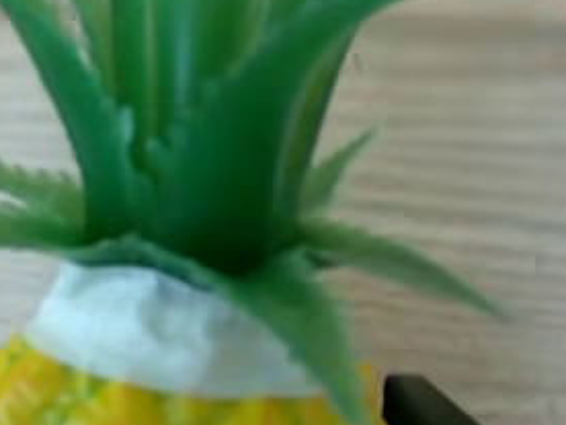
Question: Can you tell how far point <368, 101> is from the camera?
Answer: 15.3 cm

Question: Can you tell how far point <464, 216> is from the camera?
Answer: 15.1 cm

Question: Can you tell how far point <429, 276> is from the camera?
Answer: 15.3 cm

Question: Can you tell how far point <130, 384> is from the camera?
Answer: 8.3 cm

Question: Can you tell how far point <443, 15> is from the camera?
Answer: 13.8 cm

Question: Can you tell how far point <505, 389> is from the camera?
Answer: 15.1 cm

